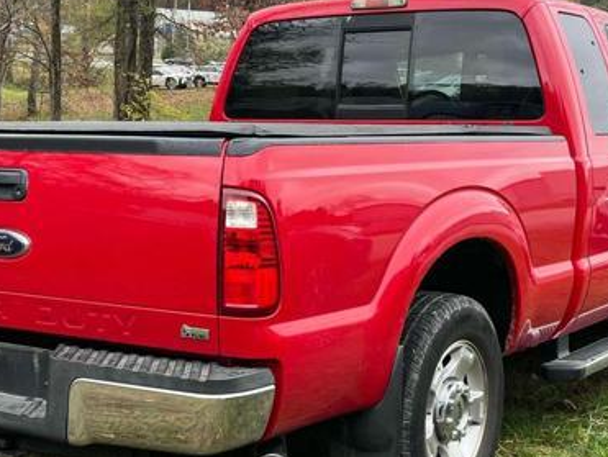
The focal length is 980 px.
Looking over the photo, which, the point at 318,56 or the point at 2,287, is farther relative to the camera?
the point at 318,56

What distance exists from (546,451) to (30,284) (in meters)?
2.59

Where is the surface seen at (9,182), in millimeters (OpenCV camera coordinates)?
(-949, -148, 3129)

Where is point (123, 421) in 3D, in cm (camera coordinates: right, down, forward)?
(-53, 57, 288)

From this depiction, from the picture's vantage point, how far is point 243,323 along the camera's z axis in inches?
112

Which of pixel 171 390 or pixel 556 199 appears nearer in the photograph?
pixel 171 390

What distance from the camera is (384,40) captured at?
4.87 metres

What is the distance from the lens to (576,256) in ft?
14.6

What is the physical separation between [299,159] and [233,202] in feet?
0.86

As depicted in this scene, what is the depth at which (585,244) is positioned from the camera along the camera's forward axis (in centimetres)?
450

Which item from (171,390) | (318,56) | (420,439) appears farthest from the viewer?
(318,56)

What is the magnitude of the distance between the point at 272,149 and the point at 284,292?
1.37 ft

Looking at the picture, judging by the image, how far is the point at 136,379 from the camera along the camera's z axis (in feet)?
9.37

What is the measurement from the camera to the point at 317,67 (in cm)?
505

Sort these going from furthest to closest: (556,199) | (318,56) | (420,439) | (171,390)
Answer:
(318,56) > (556,199) > (420,439) > (171,390)

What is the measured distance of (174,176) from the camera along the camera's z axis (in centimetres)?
287

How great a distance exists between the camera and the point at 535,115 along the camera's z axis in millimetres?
4529

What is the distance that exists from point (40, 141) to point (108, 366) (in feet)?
2.49

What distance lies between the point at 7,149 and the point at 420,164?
1398 mm

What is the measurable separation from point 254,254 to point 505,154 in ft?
4.96

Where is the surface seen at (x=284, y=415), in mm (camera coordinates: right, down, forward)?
(-60, 568, 2970)

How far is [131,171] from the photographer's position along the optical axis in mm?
2947

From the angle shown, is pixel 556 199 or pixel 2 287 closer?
pixel 2 287
